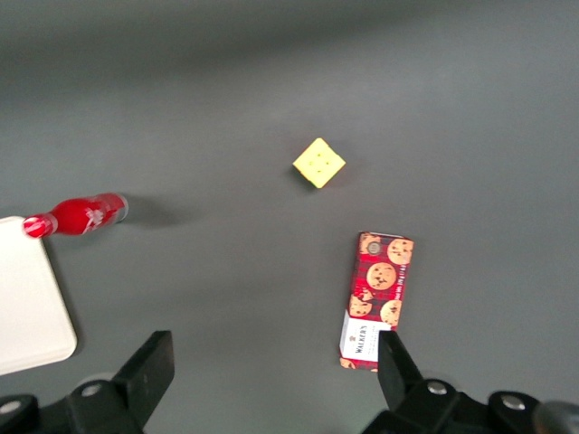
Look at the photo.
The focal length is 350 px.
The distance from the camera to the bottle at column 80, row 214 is 47.2 centimetres.
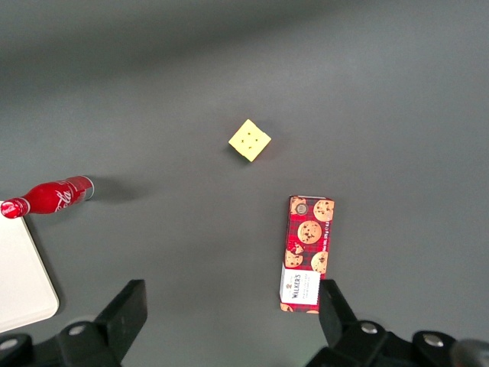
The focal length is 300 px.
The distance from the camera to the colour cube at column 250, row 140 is 54.5 centimetres.
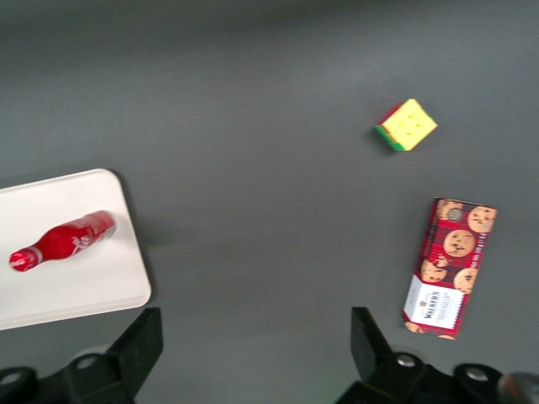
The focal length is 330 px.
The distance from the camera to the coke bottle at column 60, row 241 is 47.1 centimetres.
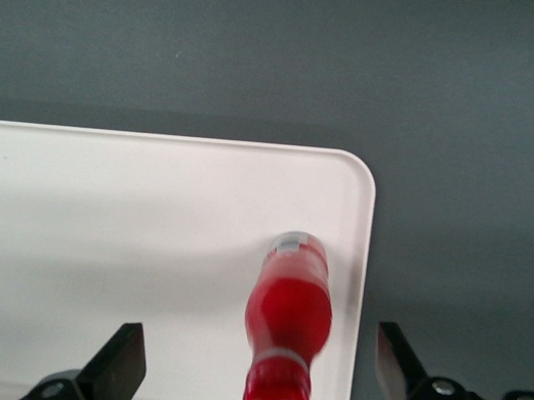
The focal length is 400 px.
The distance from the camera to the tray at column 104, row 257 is 34.9 centimetres.
